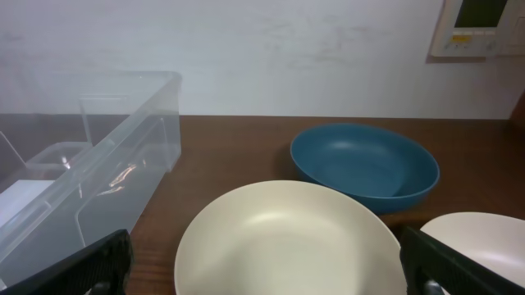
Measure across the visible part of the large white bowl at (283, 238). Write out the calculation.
Real size ≈ 19.5 cm
Edges: (182, 238), (394, 238)
Apparent size = 394 - 182 = 212 px
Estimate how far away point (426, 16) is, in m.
0.507
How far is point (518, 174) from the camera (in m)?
0.420
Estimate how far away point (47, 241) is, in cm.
18.1
